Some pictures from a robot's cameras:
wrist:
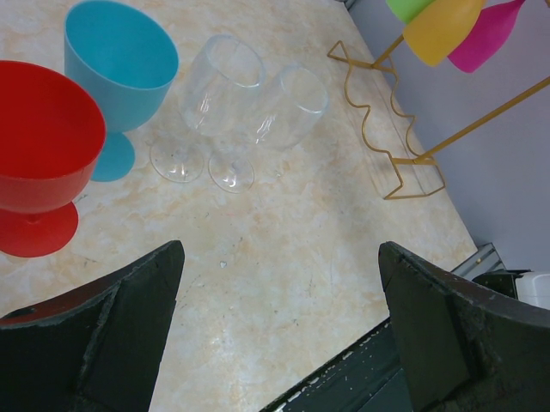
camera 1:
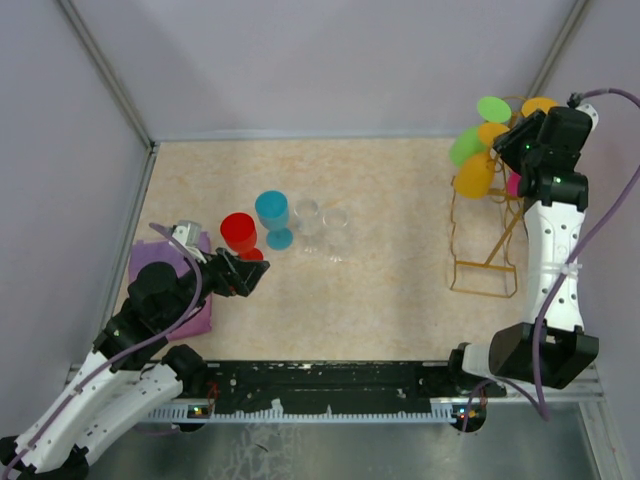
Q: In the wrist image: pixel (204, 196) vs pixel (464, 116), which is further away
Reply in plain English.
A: Of pixel (204, 196) and pixel (464, 116), the one farther from the camera is pixel (464, 116).
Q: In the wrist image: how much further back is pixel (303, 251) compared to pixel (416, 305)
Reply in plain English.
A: Along the optical axis, pixel (303, 251) lies beyond pixel (416, 305) by 37.3 cm.
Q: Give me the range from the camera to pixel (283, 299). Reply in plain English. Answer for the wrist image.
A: From the lens, pixel (283, 299) is about 43.2 cm away.
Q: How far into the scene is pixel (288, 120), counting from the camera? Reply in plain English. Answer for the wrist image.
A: The z-distance from the camera to pixel (288, 120) is 33.3 cm.
